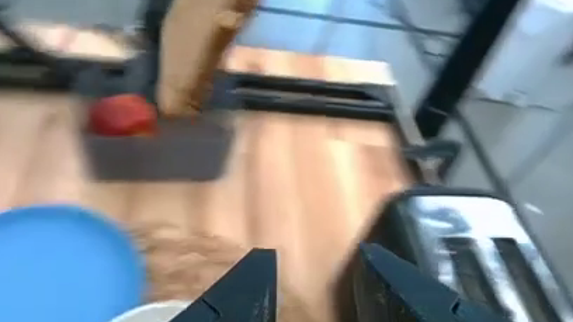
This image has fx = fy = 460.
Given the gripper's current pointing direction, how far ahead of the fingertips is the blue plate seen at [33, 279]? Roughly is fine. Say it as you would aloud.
Twenty-eight centimetres.

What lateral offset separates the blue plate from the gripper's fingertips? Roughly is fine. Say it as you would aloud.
Twenty-five centimetres left.

